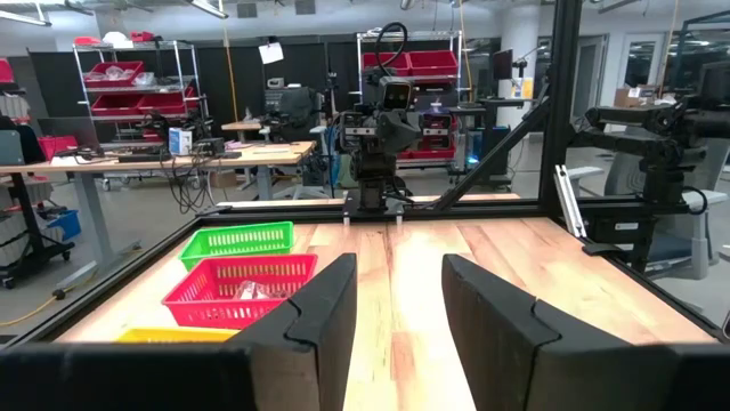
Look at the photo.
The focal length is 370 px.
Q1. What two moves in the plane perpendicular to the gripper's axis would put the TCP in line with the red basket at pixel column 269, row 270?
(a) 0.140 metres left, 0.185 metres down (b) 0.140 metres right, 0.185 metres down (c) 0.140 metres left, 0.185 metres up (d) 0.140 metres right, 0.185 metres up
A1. a

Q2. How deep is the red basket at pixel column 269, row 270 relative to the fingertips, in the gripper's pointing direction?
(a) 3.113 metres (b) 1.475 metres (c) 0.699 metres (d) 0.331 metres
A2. d

